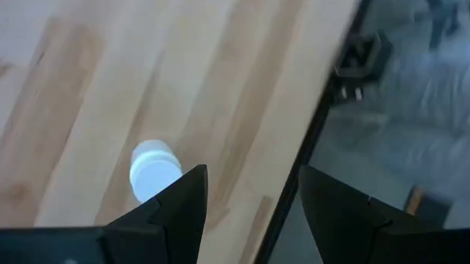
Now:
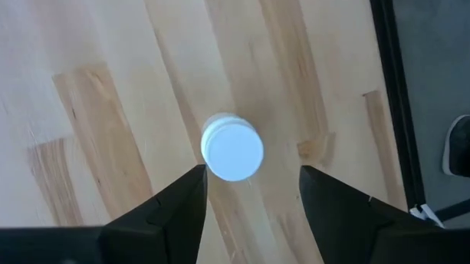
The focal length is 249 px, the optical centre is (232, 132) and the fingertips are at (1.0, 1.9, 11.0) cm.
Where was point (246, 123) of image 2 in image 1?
[179, 168]
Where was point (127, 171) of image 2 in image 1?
[48, 135]
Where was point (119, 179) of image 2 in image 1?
[34, 137]
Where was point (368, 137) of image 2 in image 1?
[246, 228]
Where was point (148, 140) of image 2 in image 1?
[89, 122]
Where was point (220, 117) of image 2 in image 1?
[160, 147]
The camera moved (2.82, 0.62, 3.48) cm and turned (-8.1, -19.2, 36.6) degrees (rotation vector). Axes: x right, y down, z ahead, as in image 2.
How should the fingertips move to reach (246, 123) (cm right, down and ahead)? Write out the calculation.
In image 1: (179, 168)
Lens distortion: small
With the camera's turn undone = (179, 168) rotated by (8.1, 19.2, -36.6) degrees = (279, 133)
Parallax in x = 279 − 246 = 33 px
Pixels from centre = 279 − 232 = 47 px
Depth = (focal length × move right − pixels from centre × move ahead) / parallax = (249 × 2.82 − 47 × 3.48) / 33 = (702.18 − 163.56) / 33 = 538.62 / 33 = 16.3 cm
Right of the camera = (x − centre x) × depth / focal length = (246 − 232) × 16.3 / 249 = 0.9 cm
Down from the camera = (y − centre y) × depth / focal length = (123 − 132) × 16.3 / 249 = -0.6 cm
Offset = (right, down, depth) − fingertips = (0.9, -0.6, 16.3) − (1.0, 1.9, 11.0) = (-0.1, -2.5, 5.3) cm
If I closed now, would that point be between the fingertips? no
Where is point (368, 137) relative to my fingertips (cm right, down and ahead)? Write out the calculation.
In image 1: (246, 228)
Lens distortion: small
With the camera's turn undone = (246, 228) rotated by (8.1, 19.2, -36.6) degrees = (377, 144)
Parallax in x = 377 − 368 = 9 px, too small to triangulate
Depth ≈ 23.6 cm
Right of the camera = (x − centre x) × depth / focal length = (368 − 232) × 23.6 / 249 = 12.9 cm
Down from the camera = (y − centre y) × depth / focal length = (137 − 132) × 23.6 / 249 = 0.5 cm
Offset = (right, down, depth) − fingertips = (12.9, 0.5, 23.6) − (1.0, 1.9, 11.0) = (11.9, -1.4, 12.6) cm
If I closed now, would that point be between the fingertips? no
